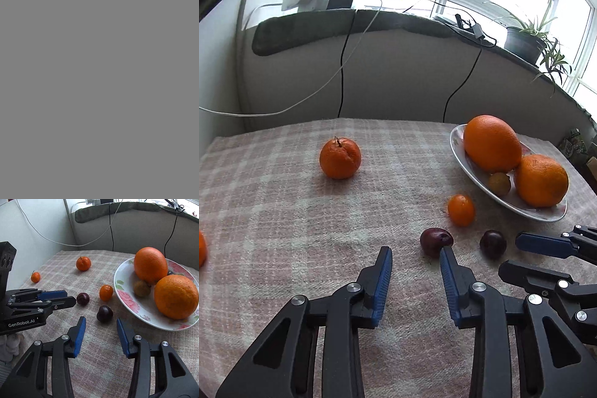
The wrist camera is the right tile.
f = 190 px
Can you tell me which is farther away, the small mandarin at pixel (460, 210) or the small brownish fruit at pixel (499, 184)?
That's the small brownish fruit.

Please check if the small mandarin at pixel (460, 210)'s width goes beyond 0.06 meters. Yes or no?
no

